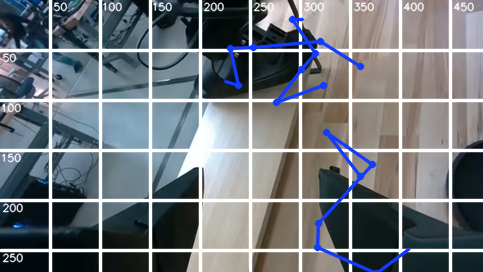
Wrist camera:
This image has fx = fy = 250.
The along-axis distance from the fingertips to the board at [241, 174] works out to 24.9 cm.
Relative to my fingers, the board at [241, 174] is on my left.
